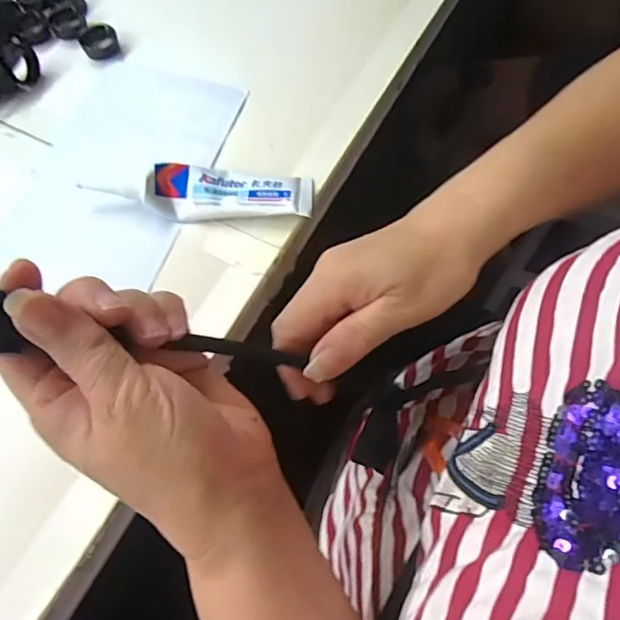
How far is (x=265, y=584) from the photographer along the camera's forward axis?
0.619 feet

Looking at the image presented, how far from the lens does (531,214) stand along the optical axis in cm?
28.2

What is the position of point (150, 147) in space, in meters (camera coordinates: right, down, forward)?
(-0.115, -0.117, 0.384)

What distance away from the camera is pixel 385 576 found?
0.275 m

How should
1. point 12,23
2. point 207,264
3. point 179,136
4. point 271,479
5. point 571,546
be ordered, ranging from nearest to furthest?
point 571,546
point 271,479
point 207,264
point 179,136
point 12,23

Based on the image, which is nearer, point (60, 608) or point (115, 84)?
point (60, 608)

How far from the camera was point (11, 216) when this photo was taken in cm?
36.3

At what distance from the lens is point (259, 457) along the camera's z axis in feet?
0.676

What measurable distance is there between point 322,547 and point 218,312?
175 millimetres

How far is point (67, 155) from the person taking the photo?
382mm

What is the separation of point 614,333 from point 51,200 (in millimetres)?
349

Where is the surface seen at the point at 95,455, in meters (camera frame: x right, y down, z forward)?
(-0.077, 0.052, 0.187)

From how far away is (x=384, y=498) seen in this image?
0.299m

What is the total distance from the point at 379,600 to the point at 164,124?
0.341 m

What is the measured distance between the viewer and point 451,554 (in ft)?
0.686

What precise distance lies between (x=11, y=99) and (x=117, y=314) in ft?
0.994

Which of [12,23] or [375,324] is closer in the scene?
[375,324]

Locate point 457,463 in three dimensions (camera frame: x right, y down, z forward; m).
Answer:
(0.068, 0.071, 0.243)

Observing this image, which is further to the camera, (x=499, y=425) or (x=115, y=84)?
(x=115, y=84)

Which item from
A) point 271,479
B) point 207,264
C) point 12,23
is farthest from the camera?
point 12,23

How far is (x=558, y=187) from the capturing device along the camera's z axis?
0.288 metres

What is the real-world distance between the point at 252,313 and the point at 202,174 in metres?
0.098
